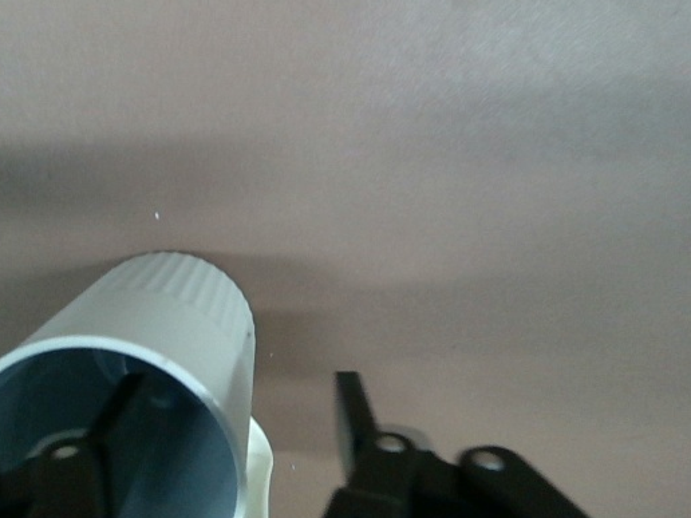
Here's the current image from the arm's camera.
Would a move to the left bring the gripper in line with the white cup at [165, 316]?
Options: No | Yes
Yes
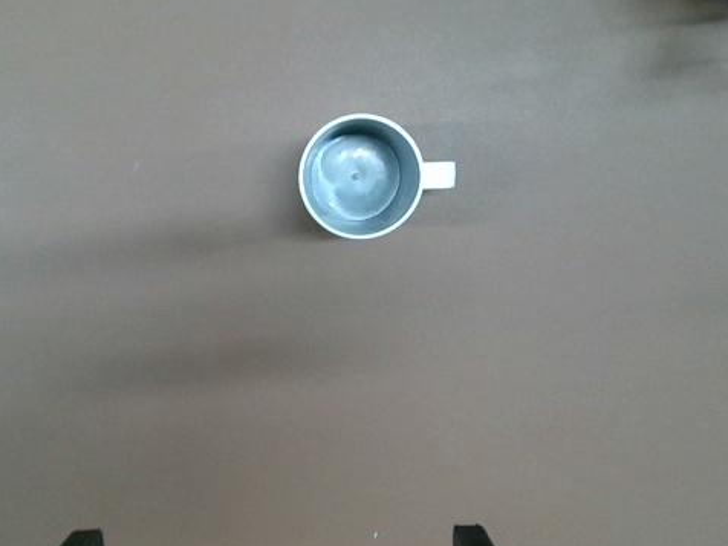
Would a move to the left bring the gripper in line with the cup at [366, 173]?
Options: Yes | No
No
